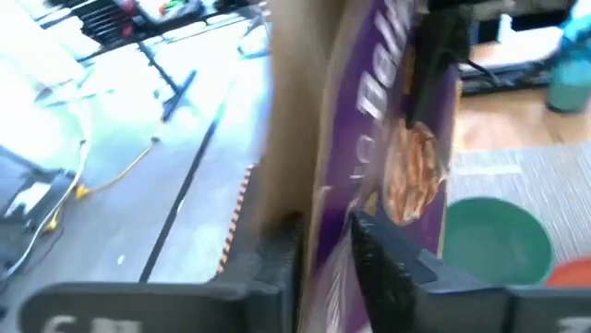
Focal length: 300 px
What's farther from the viewpoint: the spot at pixel (452, 23) or the spot at pixel (51, 57)? -> spot at pixel (51, 57)
Checking: how far is the spot at pixel (38, 250) from my camera right now in metres? No need to be exact. Number only. -> 2.4
Can you tell how far the spot at pixel (243, 37) is from the camera in metres? No need to be exact. Number only. -> 3.4
Need to know if the spot at pixel (404, 257) is further from the camera than the spot at pixel (79, 92). Answer yes or no. -> no
Less than 0.05 m between the lens and the spot at pixel (412, 265)? Answer yes or no. -> no
